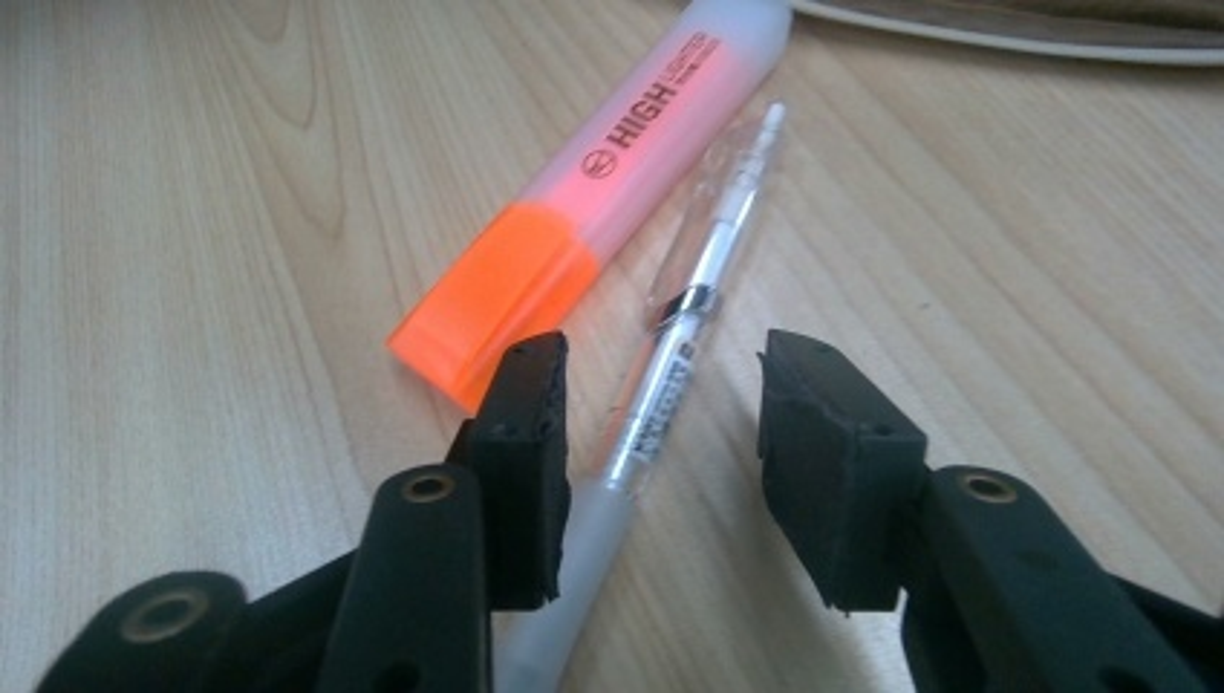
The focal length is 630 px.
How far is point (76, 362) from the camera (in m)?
0.142
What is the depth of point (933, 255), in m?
0.130
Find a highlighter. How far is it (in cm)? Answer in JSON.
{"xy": [512, 287], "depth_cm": 12.4}
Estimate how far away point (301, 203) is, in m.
0.153
